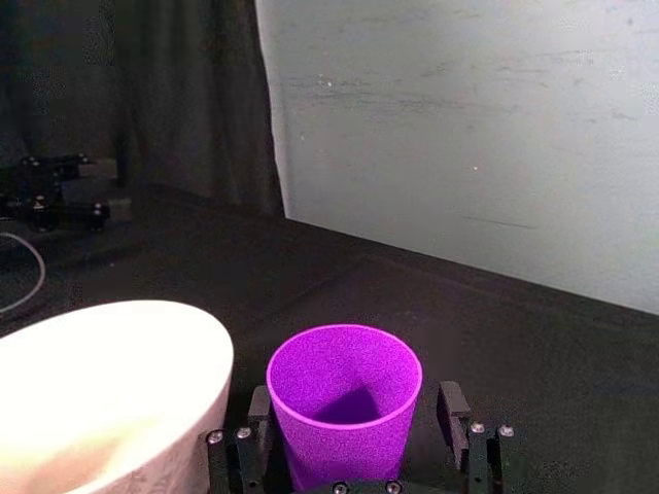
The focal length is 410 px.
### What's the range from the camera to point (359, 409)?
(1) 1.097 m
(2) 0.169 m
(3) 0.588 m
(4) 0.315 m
2

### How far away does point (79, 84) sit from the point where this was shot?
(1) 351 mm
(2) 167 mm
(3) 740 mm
3

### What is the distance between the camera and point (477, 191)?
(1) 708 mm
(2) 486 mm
1

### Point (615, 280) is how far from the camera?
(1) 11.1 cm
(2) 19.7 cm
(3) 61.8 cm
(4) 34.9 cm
3

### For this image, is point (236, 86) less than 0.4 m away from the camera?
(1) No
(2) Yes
1

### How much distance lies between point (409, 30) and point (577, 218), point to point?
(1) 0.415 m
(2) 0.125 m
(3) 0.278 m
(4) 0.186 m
1

